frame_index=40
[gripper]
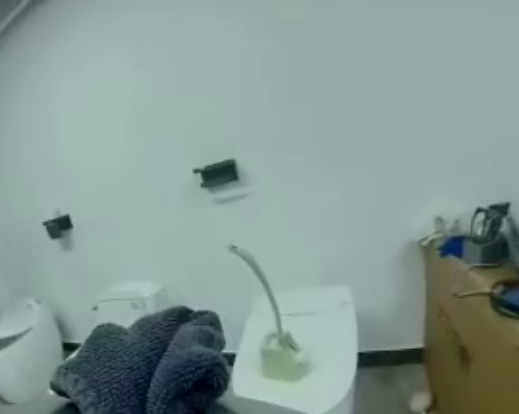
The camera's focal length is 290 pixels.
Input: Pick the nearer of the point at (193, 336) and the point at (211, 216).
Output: The point at (193, 336).
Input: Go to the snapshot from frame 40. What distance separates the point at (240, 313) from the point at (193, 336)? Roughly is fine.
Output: Approx. 5 ft.
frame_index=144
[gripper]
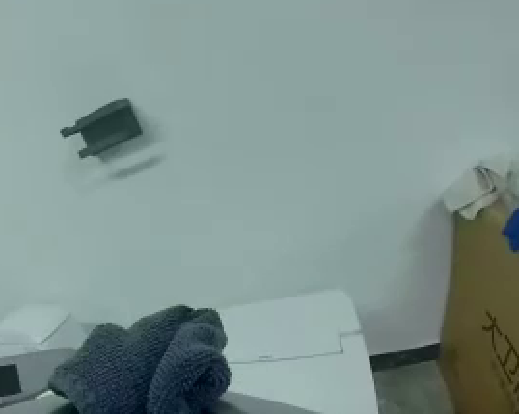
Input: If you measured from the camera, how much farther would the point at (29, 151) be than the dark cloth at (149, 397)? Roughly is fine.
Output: Approx. 2 ft.
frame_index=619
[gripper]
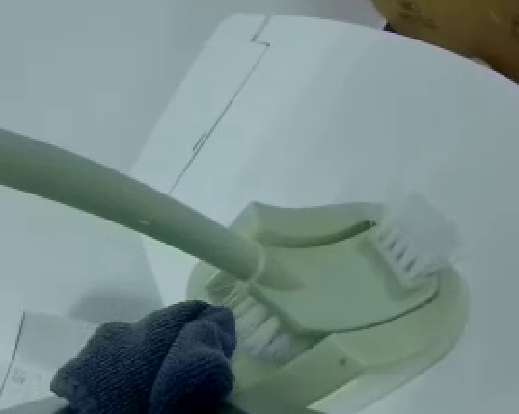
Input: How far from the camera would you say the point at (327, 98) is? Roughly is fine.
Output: Approx. 1 ft.
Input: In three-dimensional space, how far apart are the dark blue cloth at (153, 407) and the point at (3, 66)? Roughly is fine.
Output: Approx. 2 ft.
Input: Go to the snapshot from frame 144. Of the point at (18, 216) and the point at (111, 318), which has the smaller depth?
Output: The point at (18, 216).
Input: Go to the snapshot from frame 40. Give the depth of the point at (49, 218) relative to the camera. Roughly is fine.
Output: Approx. 5 ft.
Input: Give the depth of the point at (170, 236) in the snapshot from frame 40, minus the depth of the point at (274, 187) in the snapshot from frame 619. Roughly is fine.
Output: 4 ft.
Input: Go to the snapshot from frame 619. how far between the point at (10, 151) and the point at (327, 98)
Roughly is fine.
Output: Approx. 1 ft.
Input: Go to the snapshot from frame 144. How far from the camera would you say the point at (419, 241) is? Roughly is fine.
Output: Approx. 3 ft.
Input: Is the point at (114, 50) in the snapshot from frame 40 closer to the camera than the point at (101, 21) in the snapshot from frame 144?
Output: No.
